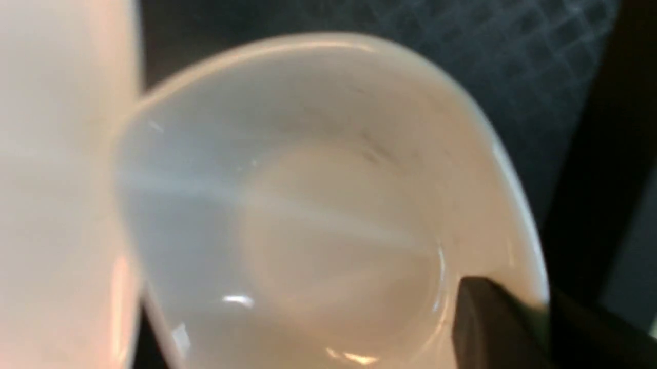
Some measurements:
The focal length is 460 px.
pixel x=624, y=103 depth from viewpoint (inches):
5.5
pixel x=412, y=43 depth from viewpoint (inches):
5.8
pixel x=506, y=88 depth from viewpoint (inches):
6.0
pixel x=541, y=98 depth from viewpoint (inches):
6.0
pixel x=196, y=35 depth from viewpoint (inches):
5.8
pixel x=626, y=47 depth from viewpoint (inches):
5.5
